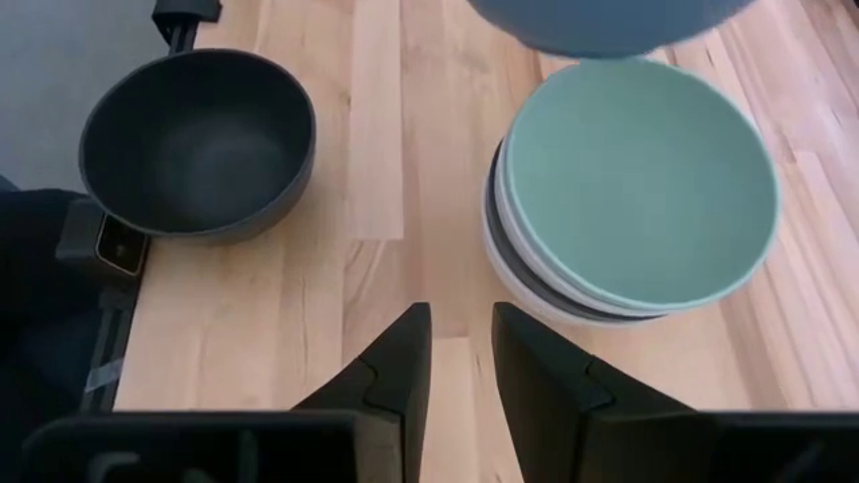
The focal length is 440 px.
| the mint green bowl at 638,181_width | 15 cm. |
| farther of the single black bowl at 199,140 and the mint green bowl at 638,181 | The single black bowl. |
